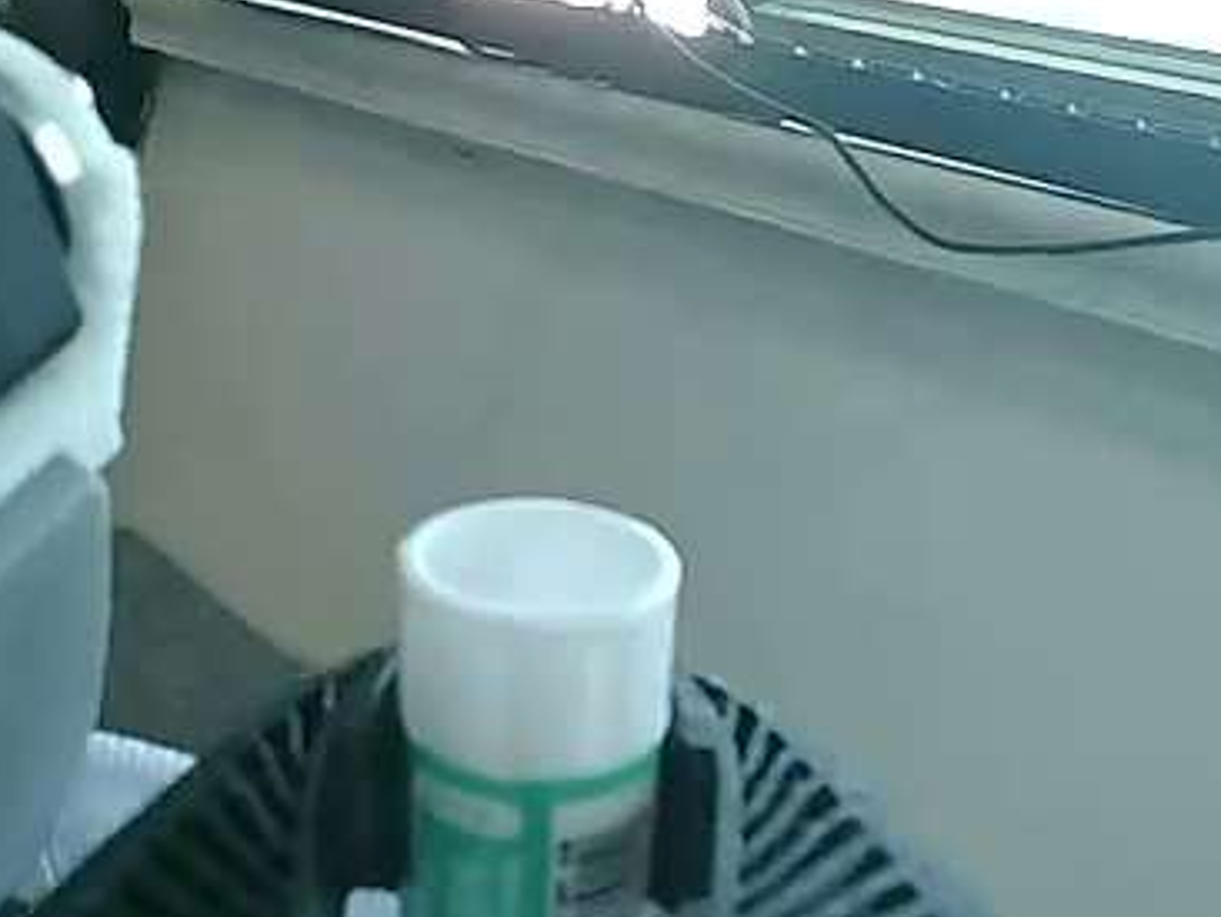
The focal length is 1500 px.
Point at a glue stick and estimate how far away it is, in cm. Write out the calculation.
Location: (525, 881)
Endpoints: (412, 851), (648, 858)
Apparent size = √((648 − 412)² + (858 − 851)²) = 236 px
Real size ≈ 1.8 cm
Distance = focal length × real size ÷ apparent size = 1500 × 1.8 ÷ 236 = 11.4 cm
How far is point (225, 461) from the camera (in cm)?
69.4
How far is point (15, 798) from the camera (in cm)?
11.6
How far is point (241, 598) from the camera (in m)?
0.694
